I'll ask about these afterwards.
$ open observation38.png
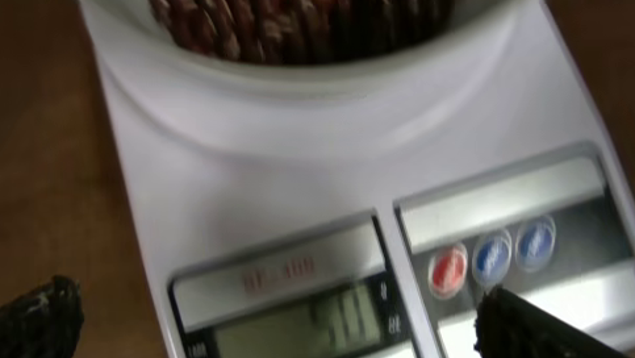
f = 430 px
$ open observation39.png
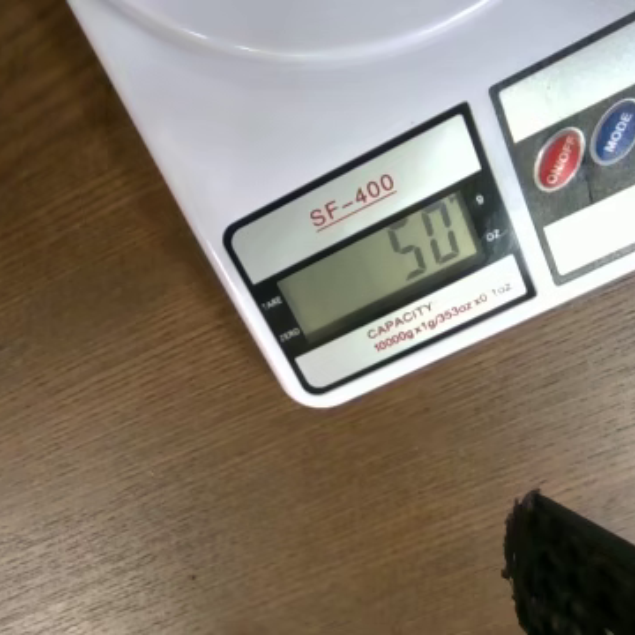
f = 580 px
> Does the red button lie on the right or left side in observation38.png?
right
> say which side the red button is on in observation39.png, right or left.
right
